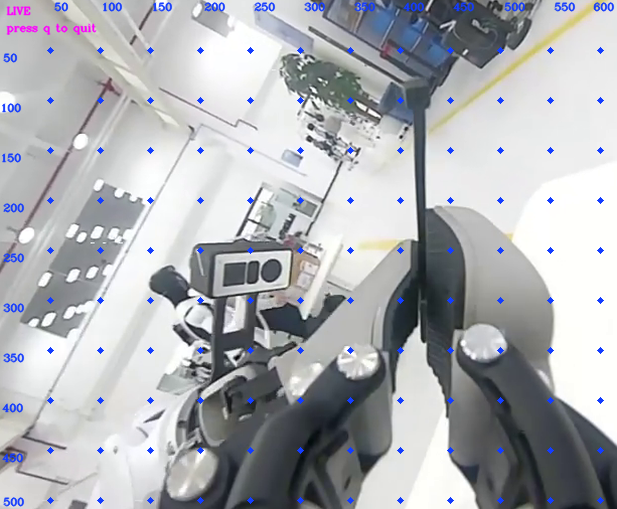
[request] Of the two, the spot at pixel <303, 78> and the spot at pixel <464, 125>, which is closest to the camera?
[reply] The spot at pixel <464, 125>
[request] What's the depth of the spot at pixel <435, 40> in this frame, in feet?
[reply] 15.9ft
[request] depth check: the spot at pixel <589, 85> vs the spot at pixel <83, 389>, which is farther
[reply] The spot at pixel <83, 389>
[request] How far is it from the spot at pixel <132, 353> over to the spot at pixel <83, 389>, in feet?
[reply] 2.7ft
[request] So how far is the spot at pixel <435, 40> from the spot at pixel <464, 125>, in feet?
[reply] 5.8ft
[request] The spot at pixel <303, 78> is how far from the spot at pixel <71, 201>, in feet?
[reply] 14.1ft
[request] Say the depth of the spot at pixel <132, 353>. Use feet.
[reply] 26.4ft
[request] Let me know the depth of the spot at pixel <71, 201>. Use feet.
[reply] 26.5ft
